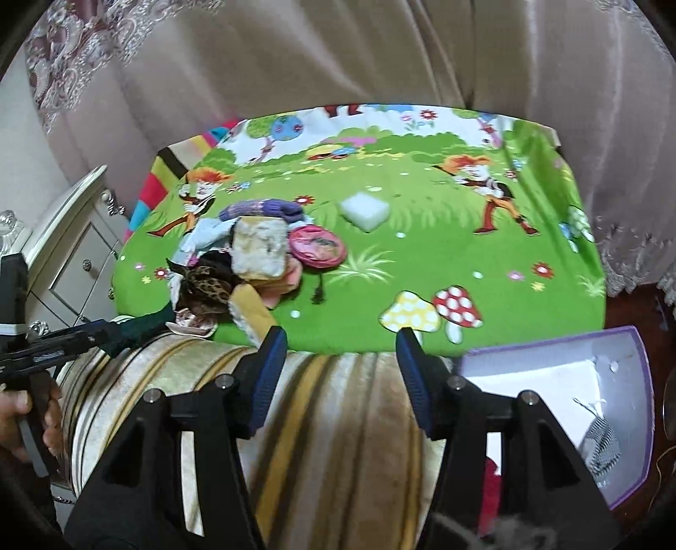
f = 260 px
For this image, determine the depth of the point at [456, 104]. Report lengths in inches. 22.2
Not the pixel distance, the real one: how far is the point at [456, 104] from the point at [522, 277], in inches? 21.3
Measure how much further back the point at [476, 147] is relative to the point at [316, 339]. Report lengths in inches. 9.2
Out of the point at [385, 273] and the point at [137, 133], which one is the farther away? point at [137, 133]
